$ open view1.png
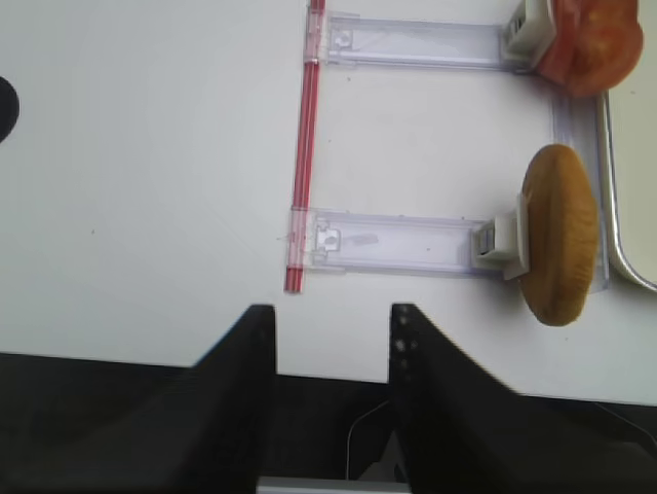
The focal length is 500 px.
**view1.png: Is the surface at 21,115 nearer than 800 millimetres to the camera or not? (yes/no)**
Yes.

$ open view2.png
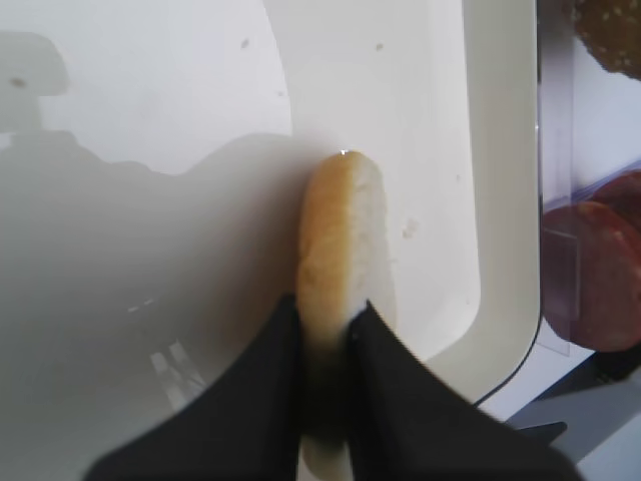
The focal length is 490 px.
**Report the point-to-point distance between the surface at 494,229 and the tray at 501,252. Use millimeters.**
10 millimetres or so.

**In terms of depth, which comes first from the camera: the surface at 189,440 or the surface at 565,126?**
The nearer one is the surface at 189,440.

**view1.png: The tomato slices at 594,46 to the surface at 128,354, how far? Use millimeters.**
Estimated: 329 millimetres.

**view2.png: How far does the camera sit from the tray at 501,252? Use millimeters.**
It's 209 millimetres away.

